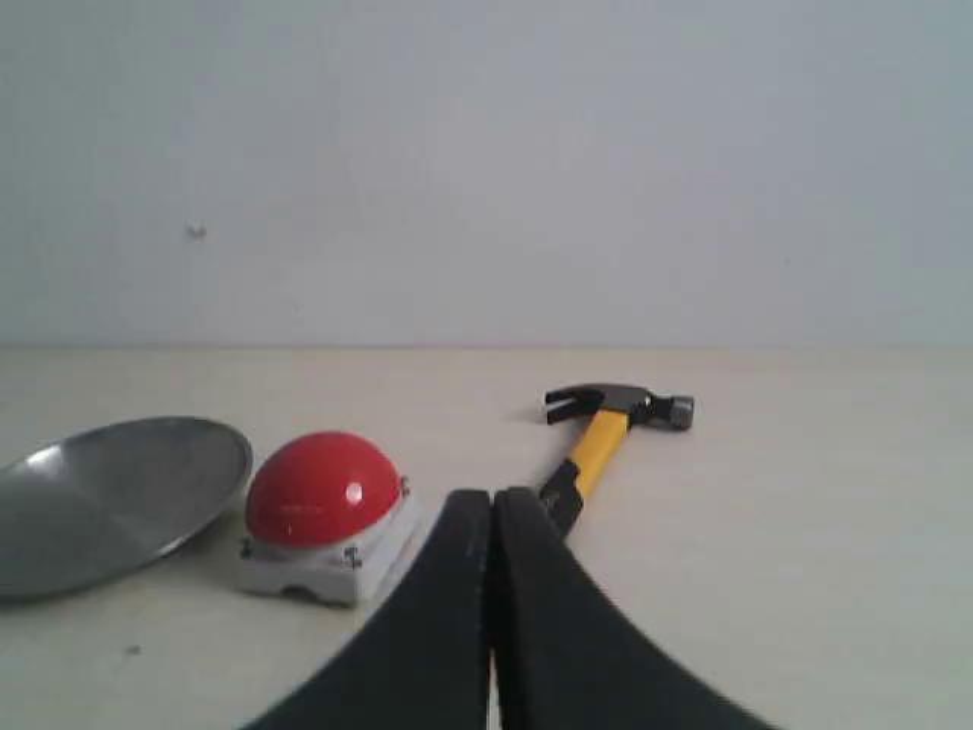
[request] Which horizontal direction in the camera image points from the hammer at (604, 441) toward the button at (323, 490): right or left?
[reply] Left.
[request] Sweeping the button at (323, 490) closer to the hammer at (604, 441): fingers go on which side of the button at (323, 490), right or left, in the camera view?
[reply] Left.
